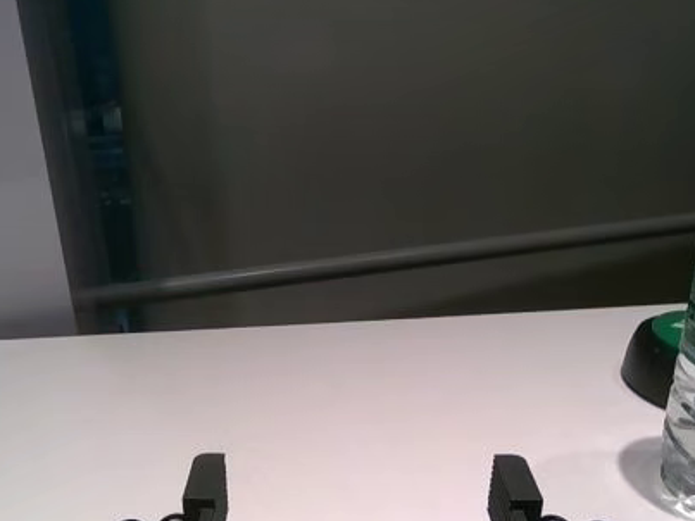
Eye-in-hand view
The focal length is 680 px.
Relative to the camera, the point at x=318, y=223 sits at a depth of 33 inches.
The camera sees the point at x=532, y=31 at a depth of 32 inches.
Of the point at x=25, y=157 and the point at x=580, y=273, the camera is farther from the point at x=580, y=273.
The camera depth at the point at x=582, y=233 is 30 inches.
